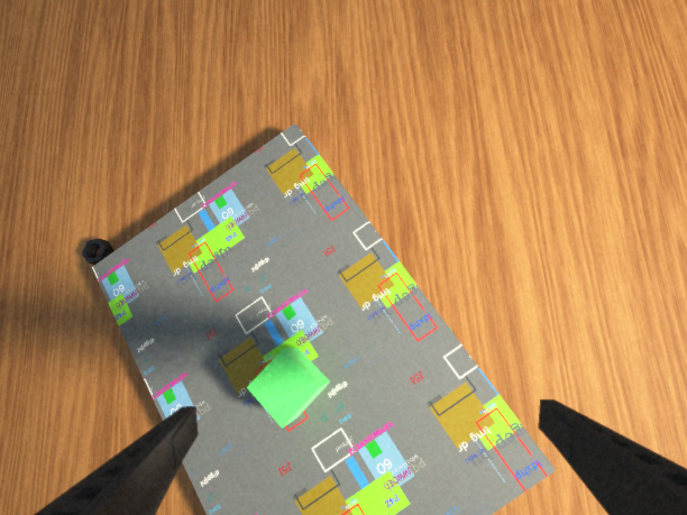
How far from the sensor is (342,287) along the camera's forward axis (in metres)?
0.21

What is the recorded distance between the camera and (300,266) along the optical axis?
21.8 centimetres

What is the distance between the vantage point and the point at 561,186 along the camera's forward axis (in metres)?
0.22

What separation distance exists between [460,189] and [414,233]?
0.133 feet

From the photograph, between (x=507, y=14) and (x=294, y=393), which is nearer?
(x=294, y=393)

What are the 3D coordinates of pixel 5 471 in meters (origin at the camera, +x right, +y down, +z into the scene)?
(-0.221, 0.140, 0.237)

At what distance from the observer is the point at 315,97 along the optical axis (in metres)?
0.26

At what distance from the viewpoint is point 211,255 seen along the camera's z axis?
22.9 centimetres

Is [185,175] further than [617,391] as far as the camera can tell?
Yes

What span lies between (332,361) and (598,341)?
0.14 meters

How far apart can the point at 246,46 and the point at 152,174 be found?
12.1 centimetres

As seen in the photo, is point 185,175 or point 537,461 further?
point 185,175

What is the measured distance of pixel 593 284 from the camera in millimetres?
207

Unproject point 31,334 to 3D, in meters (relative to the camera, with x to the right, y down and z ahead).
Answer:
(-0.219, 0.054, 0.256)

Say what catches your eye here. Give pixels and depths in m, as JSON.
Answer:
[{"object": "book", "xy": [350, 320], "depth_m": 0.207}, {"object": "nut", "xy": [93, 248], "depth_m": 0.259}, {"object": "cube", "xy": [287, 385], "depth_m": 0.178}]

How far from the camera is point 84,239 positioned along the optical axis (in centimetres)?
26.6

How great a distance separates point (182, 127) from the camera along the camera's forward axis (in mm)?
275

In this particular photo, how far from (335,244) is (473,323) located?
0.09 m
